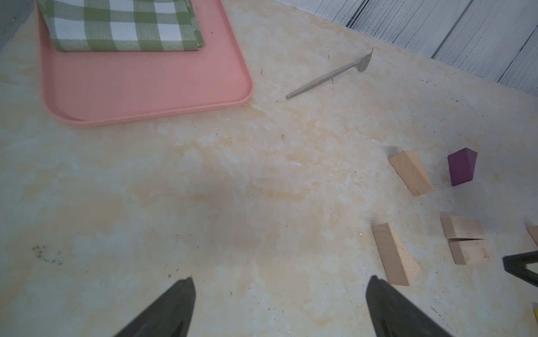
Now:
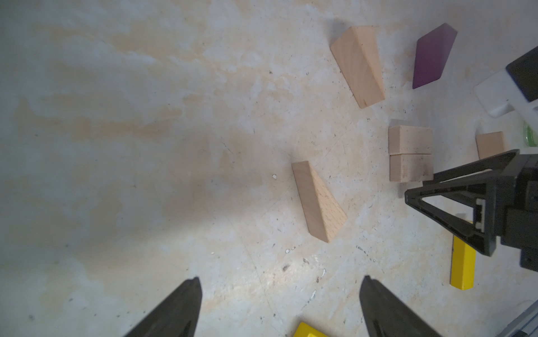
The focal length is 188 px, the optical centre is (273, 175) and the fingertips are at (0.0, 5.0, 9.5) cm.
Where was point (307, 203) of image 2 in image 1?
[386, 255]
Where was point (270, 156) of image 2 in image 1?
[357, 220]
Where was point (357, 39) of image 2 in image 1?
[407, 157]
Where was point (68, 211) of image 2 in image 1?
[257, 234]
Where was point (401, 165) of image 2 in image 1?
[461, 250]
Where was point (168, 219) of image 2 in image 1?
[301, 249]
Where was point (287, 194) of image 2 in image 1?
[369, 247]
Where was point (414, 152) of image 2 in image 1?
[468, 237]
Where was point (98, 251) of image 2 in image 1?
[266, 260]
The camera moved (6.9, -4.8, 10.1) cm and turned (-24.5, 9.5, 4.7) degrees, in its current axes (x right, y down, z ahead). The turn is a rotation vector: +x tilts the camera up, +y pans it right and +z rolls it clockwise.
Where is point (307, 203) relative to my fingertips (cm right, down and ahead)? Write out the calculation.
In image 1: (386, 255)
Lens distortion: small, but non-square pixels can throw off triangulation
Depth: about 16.1 cm
Right of the camera: about 2.9 cm
Down from the camera: about 2.2 cm
From the fingertips = (right, down, depth) - fingertips = (2.9, 2.2, 16.1) - (0.0, 5.0, 9.5) = (2.9, -2.8, 6.6) cm
Between the fingers? no
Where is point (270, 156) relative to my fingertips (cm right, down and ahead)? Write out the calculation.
In image 1: (357, 220)
Lens distortion: small
Corrected for the turn = (357, 220) rotated by (24.5, -9.5, -4.7) degrees = (321, 133)
Parallax in x = 321 - 270 = 51 px
Pixels from centre = 321 - 273 = 48 px
Depth = (focal length * move right - pixels from centre * move ahead) / parallax = (188 * 6.9 - 48 * 10.1) / 51 = (1297.2 - 484.8) / 51 = 812.4 / 51 = 15.9 cm
Right of the camera = (x - centre x) * depth / focal length = (270 - 273) * 15.9 / 188 = -0.3 cm
Down from the camera = (y - centre y) * depth / focal length = (156 - 175) * 15.9 / 188 = -1.6 cm
From the fingertips = (right, down, depth) - fingertips = (-0.3, -1.6, 15.9) - (0.0, 5.0, 9.5) = (-0.3, -6.6, 6.4) cm
Between the fingers? no
